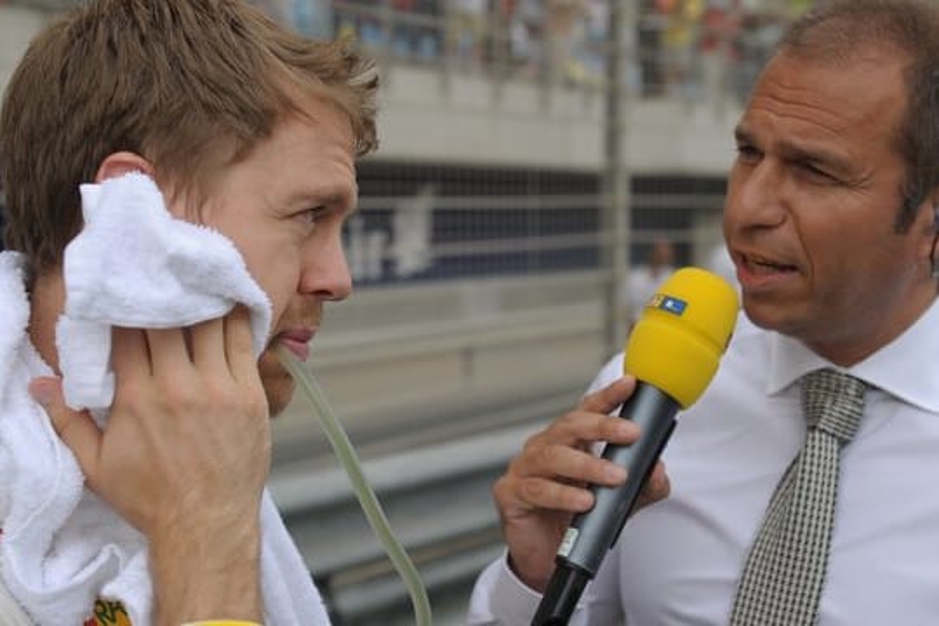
What width must the gripper clear to close on the tie knot? Use centimeters. Answer in JSON.
=> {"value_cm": 4.5}
Which object has the greater depth, the white towel @ (141, 282) or the tie knot? Answer in JSON.
=> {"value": "tie knot"}
